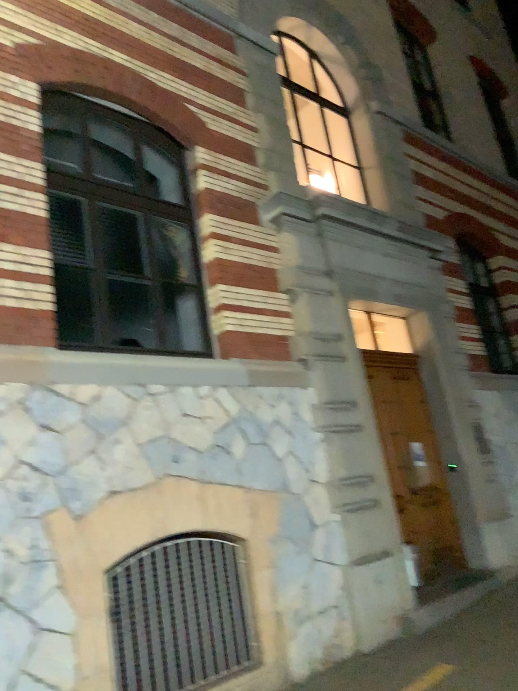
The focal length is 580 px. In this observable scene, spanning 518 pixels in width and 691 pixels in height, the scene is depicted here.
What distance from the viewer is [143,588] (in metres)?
4.18

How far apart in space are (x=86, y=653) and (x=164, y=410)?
1.77 meters

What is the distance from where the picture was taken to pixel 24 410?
3.88 metres

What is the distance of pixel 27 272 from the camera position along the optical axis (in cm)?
432

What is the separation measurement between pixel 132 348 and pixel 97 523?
56.4 inches

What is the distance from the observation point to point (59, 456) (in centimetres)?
395

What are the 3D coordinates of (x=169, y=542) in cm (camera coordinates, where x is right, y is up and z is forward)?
(-67, -156, 441)

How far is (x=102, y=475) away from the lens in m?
4.12

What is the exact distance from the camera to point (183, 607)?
431 cm

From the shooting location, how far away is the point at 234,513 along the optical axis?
4797 millimetres

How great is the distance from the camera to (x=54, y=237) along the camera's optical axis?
14.9 feet

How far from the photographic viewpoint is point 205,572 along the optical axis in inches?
179

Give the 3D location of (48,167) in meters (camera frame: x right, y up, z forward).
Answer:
(-1.69, 1.38, 4.66)

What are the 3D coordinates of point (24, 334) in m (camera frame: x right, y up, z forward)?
(-1.68, 0.02, 4.16)
